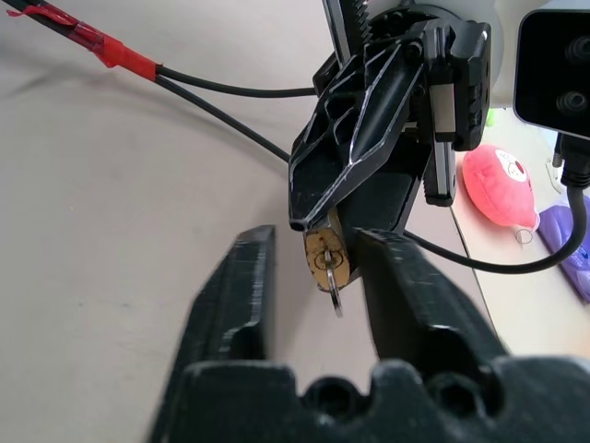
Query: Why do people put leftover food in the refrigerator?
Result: The cold slows the growth of bacteria, so the food stays safe to eat for longer.
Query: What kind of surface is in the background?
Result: A plain, pale, light-coloured surface
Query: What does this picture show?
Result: A black robot gripper holds a small brass-coloured object with a thin metal piece sticking out of it, while another gripper's dark fingers reach in from the bottom edge.
Query: If you measured straight from the key seen at (335, 293) to point (49, 276) with a ruler, what would you get? Round it.
Result: 12cm.
